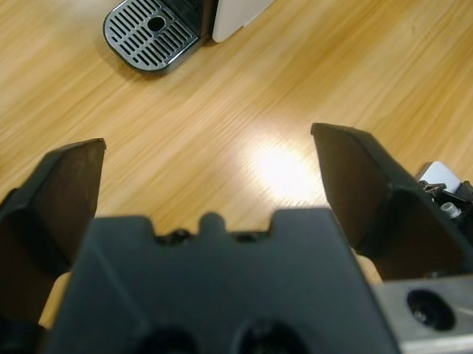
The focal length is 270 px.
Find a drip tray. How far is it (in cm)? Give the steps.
Location: (145, 32)
Edge pixels: (119, 6), (175, 62)
Apparent span = √((175 − 119)² + (62 − 6)²) = 79 px
Physical span ≈ 8.6 cm
Distance from the camera = focal length × physical span / apparent span = 270 × 8.6 / 79 = 29.4 cm
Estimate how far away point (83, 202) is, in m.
0.10
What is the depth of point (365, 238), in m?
0.08
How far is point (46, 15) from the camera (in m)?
0.30
